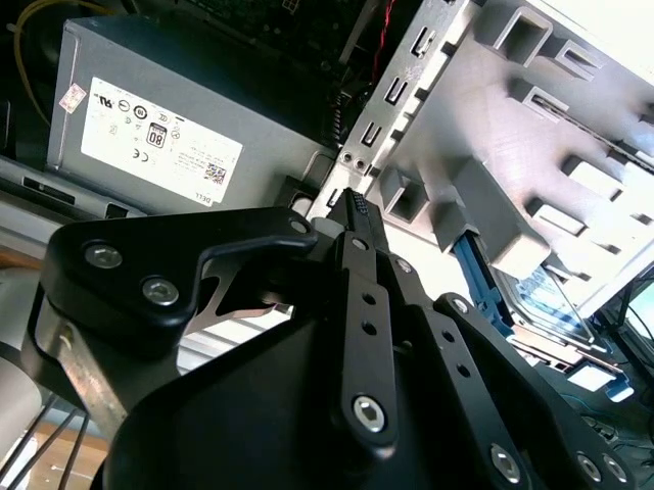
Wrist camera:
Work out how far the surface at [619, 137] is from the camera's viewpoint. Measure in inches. Maybe 13.6in.
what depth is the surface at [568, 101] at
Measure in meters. Somewhere near 0.332m.
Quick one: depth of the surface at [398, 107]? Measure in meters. It's 0.181m away.
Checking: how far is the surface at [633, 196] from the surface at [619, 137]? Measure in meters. Looks like 0.070m.
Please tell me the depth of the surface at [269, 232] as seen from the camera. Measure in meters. I'd say 0.105m.
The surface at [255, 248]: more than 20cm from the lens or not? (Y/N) N
